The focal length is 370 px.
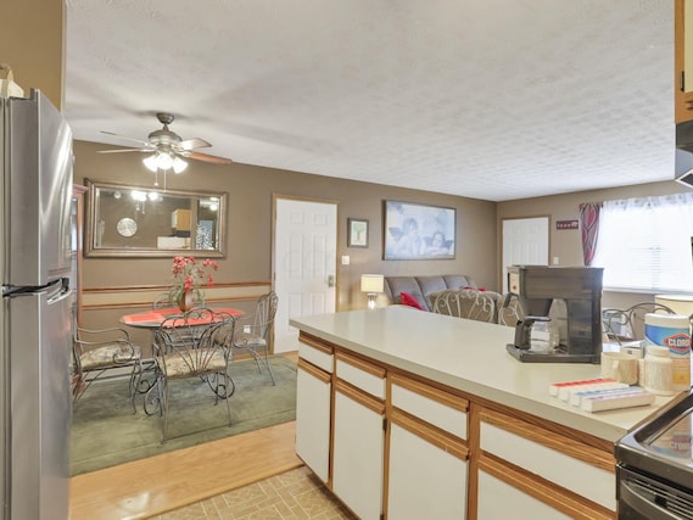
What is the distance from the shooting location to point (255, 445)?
2.61m

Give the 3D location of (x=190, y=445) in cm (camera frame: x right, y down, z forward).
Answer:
(-108, 128, 261)

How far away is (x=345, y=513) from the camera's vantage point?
6.28ft

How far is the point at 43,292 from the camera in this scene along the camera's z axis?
1.01 meters

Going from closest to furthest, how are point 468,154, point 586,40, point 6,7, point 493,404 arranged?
point 493,404, point 6,7, point 586,40, point 468,154

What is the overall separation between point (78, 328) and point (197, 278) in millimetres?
1202

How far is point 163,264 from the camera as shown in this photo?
431 cm

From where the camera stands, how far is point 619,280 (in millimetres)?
5648

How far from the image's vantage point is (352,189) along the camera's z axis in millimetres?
5652

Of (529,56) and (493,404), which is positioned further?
(529,56)

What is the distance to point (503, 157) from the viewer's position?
13.5 ft

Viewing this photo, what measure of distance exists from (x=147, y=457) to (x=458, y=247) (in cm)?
576

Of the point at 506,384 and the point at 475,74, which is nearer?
the point at 506,384

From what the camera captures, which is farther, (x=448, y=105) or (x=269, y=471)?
(x=448, y=105)

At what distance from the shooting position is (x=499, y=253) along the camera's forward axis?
7.34 meters

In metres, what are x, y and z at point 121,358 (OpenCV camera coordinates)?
(-1.85, 0.81, 3.12)

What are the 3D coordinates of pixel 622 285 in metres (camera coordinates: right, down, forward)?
(4.30, 0.40, 5.61)

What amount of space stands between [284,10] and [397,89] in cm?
100

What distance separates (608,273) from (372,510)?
587 cm

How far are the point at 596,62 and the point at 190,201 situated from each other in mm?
4033

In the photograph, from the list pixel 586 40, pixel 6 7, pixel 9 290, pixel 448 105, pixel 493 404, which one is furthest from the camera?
pixel 448 105

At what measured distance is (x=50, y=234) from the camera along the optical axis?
3.53 ft

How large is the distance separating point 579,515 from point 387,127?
295 centimetres
